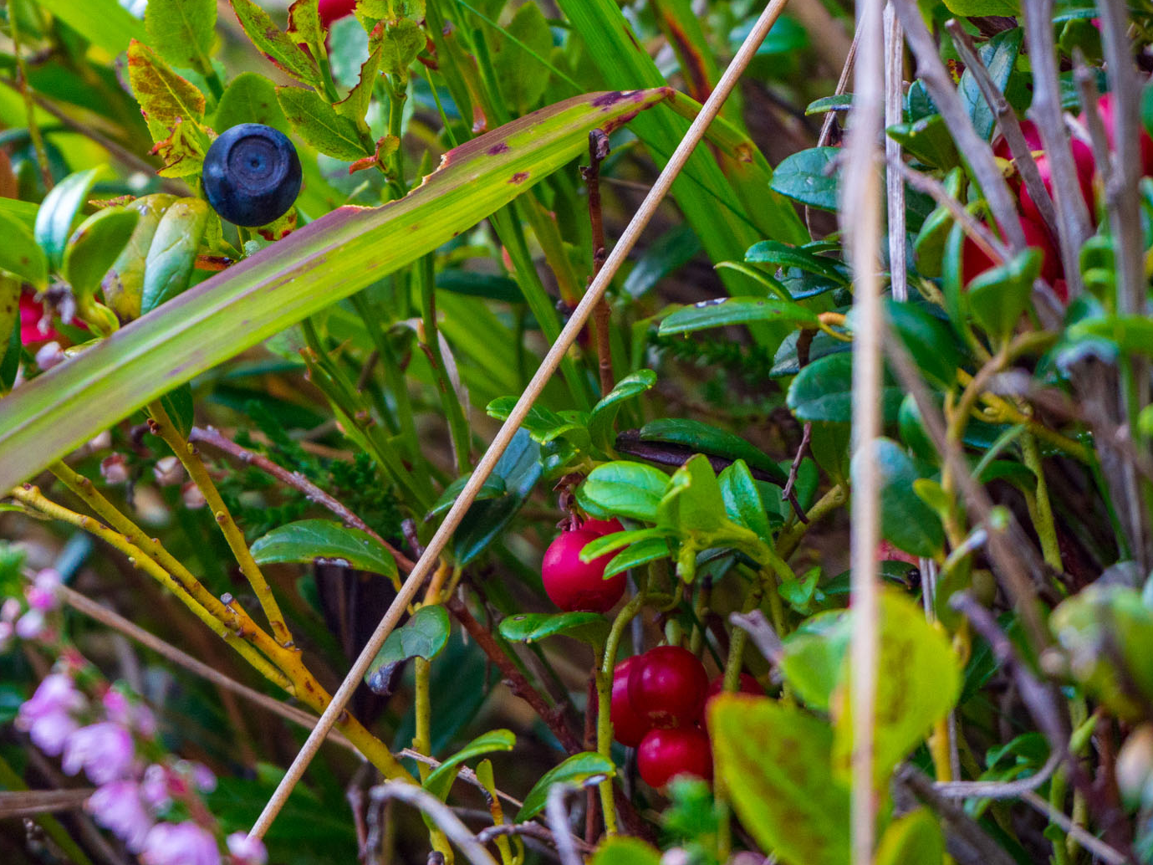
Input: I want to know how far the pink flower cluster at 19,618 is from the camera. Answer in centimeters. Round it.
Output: 11 cm.
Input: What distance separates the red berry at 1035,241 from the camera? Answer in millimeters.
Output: 128 mm.
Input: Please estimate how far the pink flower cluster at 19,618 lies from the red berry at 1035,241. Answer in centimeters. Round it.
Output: 9 cm.
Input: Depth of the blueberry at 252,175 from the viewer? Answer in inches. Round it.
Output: 6 in.
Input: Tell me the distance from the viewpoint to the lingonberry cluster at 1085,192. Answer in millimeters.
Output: 127 mm.
